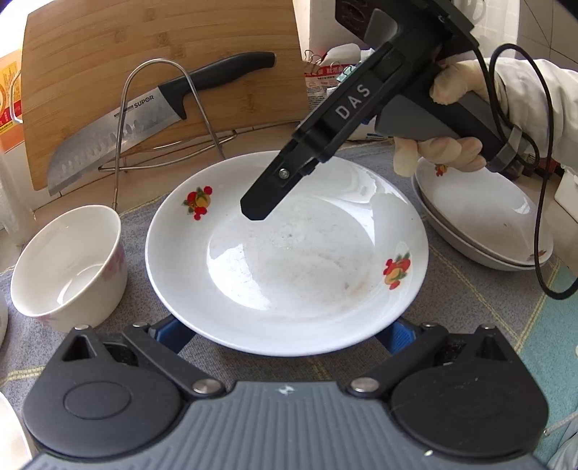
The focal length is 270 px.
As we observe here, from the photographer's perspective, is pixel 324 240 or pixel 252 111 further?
pixel 252 111

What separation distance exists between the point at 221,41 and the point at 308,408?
1.102 ft

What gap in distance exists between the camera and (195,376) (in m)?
0.07

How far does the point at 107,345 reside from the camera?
3.06 inches

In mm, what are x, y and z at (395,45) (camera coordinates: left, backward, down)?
(-58, -106, -104)

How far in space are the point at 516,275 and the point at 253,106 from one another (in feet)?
1.12

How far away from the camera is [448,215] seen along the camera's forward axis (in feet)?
0.85

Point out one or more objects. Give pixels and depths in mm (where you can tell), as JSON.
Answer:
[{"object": "wire rack", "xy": [159, 94]}, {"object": "bamboo cutting board", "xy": [108, 54], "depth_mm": 194}, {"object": "knife", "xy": [99, 145], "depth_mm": 225}, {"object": "white plate", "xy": [289, 260], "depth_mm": 182}]

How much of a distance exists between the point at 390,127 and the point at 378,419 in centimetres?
17.1

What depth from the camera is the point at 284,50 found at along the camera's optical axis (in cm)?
26.9

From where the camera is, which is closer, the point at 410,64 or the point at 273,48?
the point at 410,64

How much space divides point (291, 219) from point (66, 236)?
0.641 feet

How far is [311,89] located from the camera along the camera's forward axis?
357 mm

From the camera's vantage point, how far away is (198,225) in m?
0.19

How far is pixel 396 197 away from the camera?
0.17 metres

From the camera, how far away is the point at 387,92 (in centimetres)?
10.5

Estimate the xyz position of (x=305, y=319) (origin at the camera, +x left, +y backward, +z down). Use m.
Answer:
(-0.010, -0.147, 0.043)
